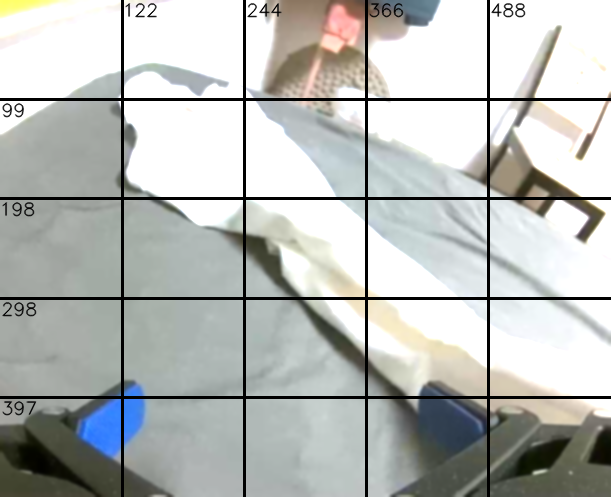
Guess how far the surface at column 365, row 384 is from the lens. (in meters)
0.33
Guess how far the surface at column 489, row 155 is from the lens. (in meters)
1.87
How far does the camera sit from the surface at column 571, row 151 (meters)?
1.71
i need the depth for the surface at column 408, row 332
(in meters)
0.33
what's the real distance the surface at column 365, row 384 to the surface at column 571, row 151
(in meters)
1.93
